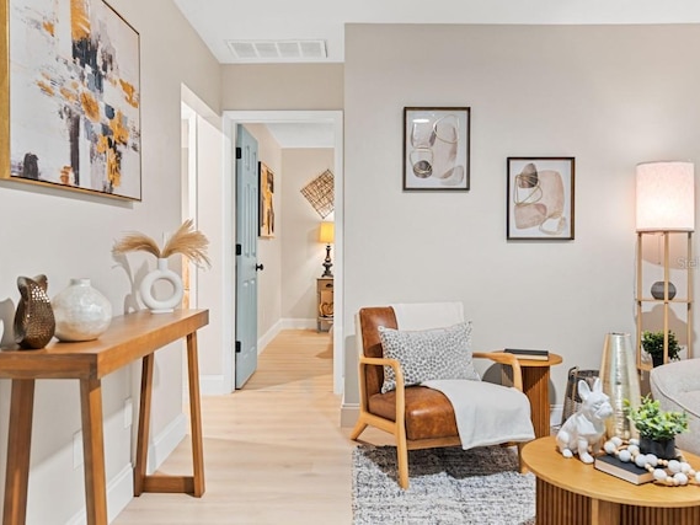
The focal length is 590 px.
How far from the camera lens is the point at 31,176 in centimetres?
182

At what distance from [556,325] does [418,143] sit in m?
1.43

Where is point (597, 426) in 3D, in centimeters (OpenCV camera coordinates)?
(88, 58, 211)

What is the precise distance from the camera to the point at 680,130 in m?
3.67

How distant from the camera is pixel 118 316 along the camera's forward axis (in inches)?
99.7

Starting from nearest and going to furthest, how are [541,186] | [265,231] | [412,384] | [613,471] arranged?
[613,471] → [412,384] → [541,186] → [265,231]

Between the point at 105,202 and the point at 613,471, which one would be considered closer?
the point at 613,471

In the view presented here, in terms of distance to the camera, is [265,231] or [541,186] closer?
[541,186]

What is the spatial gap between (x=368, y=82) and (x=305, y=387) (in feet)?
7.90

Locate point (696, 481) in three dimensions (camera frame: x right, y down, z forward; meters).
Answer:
(1.11, 0.70, 1.89)

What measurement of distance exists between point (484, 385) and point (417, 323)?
56 centimetres

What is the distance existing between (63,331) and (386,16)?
2.68 metres

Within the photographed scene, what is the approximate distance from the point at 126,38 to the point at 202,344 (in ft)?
8.21

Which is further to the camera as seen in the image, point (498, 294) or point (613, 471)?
point (498, 294)

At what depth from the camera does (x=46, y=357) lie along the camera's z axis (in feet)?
5.23

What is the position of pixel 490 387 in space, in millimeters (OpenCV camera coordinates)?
(704, 631, 2956)

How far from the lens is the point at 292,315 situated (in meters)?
8.10

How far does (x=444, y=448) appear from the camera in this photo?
10.8 feet

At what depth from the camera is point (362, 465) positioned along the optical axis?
304cm

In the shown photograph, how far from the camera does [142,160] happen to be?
9.29 ft

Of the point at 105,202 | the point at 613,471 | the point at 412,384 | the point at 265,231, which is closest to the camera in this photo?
the point at 613,471

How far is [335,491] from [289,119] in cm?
273

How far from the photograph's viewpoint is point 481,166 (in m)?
3.68
